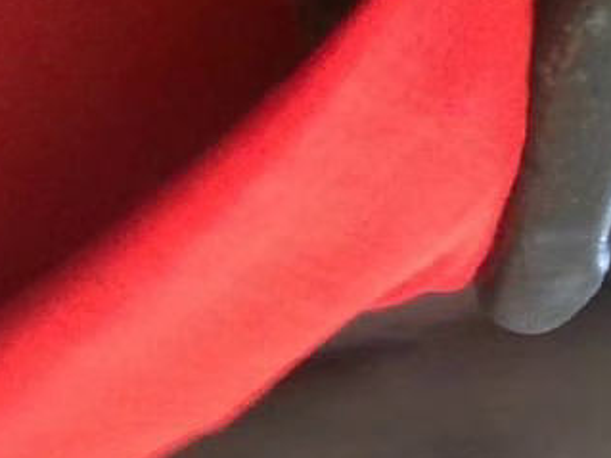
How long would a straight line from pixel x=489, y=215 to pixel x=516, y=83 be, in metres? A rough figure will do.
0.01 m.
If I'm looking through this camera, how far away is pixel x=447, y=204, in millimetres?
61 mm.
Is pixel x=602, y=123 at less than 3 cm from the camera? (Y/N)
N.
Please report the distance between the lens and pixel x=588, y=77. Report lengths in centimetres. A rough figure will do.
6 cm.
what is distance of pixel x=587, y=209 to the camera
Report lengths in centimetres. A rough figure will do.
6 cm.
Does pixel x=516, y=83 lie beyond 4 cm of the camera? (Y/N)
Y.
